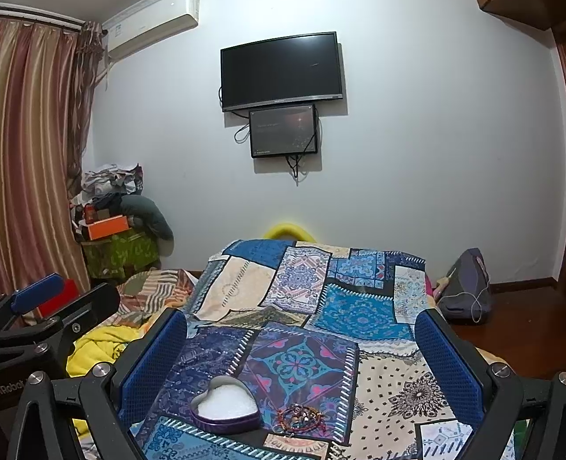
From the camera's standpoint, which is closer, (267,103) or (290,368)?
(290,368)

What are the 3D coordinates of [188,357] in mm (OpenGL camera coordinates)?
(-181, -239, -454)

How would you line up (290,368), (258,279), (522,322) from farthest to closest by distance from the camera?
(522,322) > (258,279) > (290,368)

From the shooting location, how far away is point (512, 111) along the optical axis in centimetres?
117.6

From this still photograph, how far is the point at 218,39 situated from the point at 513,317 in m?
2.691

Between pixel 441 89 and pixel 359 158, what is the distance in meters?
0.706

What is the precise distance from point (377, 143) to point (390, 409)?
1438 mm

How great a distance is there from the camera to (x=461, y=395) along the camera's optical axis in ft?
0.217

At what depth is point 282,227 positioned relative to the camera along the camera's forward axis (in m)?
1.729

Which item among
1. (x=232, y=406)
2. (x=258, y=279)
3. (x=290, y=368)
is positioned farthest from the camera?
(x=258, y=279)

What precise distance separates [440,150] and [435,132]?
0.380 feet

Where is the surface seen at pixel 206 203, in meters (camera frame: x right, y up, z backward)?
(-0.524, 0.179, -1.812)

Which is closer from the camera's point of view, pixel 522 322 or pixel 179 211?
pixel 522 322

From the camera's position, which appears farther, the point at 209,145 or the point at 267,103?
the point at 209,145

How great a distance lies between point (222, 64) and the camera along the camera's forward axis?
147.0 centimetres

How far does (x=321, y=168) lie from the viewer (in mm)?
1586

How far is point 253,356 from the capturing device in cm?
46.3

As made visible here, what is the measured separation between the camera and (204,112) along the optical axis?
1.657 m

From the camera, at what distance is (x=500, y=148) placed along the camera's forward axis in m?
1.272

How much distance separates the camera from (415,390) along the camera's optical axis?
0.330 meters

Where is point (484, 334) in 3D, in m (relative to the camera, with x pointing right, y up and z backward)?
(1.136, -0.589, -1.147)

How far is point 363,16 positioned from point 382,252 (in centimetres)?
147.6

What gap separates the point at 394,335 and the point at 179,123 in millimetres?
1805
